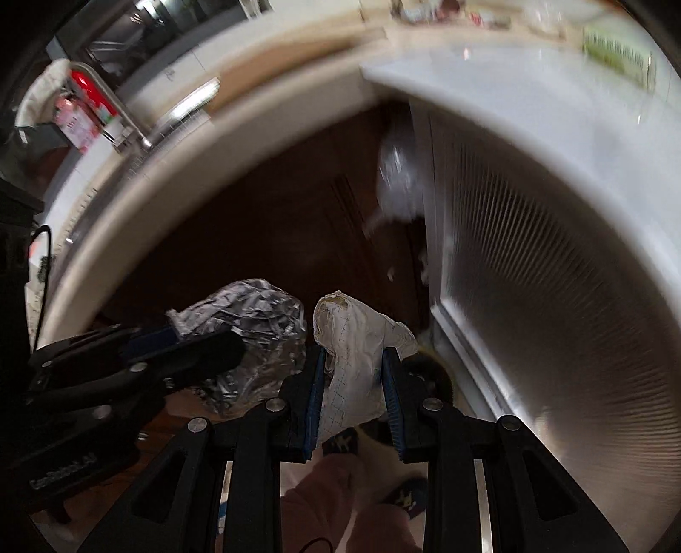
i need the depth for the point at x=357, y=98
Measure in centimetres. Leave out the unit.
16.8

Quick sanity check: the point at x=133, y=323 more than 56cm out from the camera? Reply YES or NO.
NO

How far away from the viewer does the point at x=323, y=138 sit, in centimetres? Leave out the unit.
19.4

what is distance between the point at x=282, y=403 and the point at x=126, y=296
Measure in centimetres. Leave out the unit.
26.5

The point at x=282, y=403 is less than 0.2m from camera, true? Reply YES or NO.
YES

